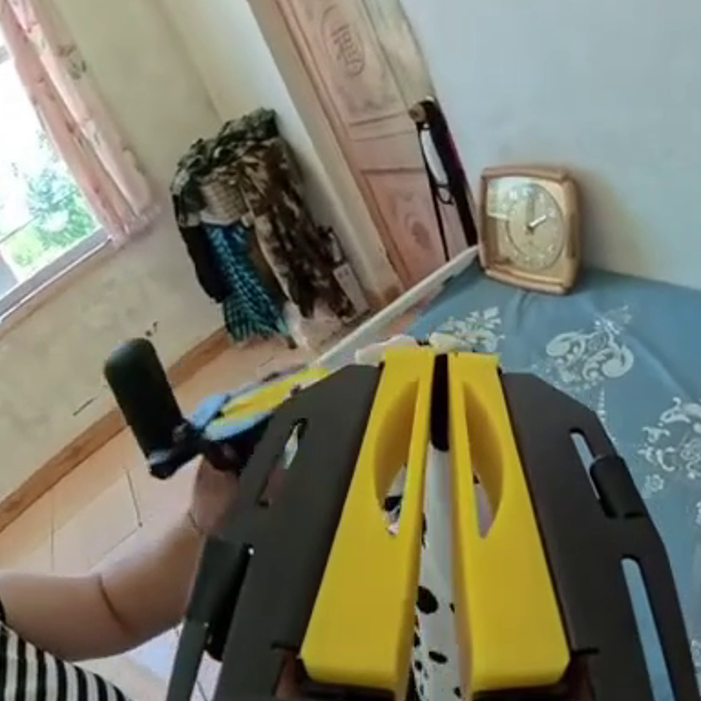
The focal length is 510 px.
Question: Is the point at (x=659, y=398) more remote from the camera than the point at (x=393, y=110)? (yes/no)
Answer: no

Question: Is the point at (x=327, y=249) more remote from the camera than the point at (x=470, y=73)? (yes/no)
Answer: yes

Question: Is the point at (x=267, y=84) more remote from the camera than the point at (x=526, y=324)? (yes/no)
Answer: yes

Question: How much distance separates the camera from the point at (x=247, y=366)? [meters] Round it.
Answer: 3.3 meters

